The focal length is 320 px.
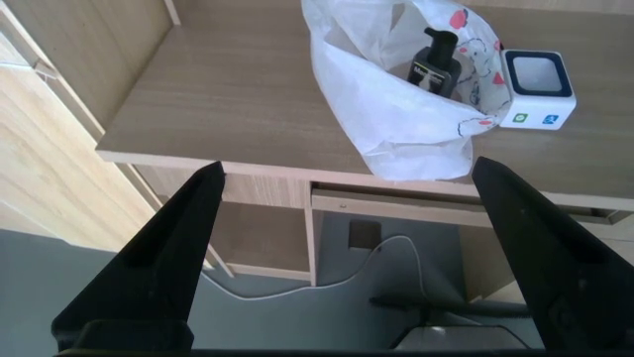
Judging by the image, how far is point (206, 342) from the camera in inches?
39.06

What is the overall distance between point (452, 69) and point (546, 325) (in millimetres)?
418

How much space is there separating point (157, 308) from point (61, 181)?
78.1 cm

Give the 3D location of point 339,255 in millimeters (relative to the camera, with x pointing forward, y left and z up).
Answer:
(1138, -74, -238)

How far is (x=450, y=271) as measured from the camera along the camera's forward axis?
1.110 meters

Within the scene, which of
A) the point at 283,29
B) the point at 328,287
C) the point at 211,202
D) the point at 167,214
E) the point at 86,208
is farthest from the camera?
the point at 328,287

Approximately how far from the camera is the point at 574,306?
0.259ft

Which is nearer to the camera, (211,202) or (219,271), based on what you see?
(211,202)

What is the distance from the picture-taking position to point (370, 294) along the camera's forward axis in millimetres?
1065

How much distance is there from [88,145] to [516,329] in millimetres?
1249

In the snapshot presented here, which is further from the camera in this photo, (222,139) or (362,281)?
(362,281)

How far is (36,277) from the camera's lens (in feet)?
3.584

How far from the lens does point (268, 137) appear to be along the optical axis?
0.498 metres

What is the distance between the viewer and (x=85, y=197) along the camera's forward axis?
732 mm

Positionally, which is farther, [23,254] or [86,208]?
[23,254]

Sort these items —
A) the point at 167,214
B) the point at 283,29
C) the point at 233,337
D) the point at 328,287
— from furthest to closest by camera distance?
the point at 328,287 > the point at 233,337 > the point at 283,29 > the point at 167,214

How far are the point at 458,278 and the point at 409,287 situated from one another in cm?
17.0

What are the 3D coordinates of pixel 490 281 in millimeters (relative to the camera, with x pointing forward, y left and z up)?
(918, -483, -264)

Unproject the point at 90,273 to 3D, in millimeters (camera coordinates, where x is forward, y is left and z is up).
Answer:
(1106, 770, -293)

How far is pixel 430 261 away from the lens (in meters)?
1.128

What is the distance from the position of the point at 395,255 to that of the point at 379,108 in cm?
86.5

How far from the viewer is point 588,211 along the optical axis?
53.8 centimetres

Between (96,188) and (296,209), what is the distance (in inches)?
22.68
